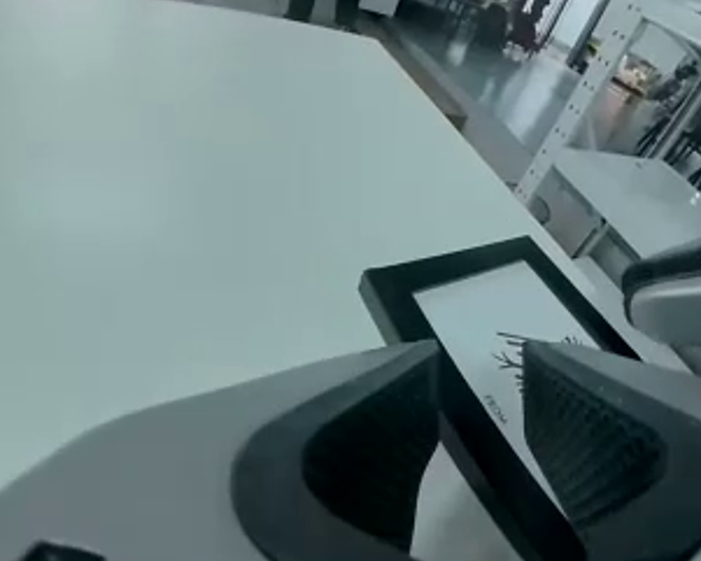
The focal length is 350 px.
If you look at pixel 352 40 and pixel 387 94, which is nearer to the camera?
pixel 387 94

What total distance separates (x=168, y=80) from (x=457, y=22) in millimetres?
3896

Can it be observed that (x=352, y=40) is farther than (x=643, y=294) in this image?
Yes

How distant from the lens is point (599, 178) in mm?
589

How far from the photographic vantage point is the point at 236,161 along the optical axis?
0.726ft

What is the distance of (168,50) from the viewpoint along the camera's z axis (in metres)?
0.280

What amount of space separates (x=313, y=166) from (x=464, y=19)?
3946 millimetres

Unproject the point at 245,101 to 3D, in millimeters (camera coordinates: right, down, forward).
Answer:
(-88, -131, 261)

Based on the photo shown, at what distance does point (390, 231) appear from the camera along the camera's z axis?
8.52 inches

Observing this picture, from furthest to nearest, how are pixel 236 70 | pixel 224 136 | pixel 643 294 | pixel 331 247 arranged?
pixel 236 70 > pixel 224 136 > pixel 331 247 > pixel 643 294

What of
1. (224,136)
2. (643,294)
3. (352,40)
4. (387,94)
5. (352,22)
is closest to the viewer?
(643,294)

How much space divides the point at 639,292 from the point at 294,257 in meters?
0.175

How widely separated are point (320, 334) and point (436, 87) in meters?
2.269

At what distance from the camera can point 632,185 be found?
2.026ft

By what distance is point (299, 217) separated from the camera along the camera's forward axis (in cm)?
20.7

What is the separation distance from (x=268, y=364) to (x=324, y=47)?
36.8cm

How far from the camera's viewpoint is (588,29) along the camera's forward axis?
3.642 meters

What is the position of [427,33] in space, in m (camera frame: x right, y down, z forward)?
(0.591, -2.323, 2.775)

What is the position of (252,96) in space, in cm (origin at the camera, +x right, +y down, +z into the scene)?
(-8.5, -13.9, 26.6)

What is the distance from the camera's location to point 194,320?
0.536 ft

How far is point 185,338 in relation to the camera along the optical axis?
15.9 cm

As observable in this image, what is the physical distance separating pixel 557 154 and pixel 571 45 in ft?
18.317

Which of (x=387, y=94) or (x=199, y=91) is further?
(x=387, y=94)
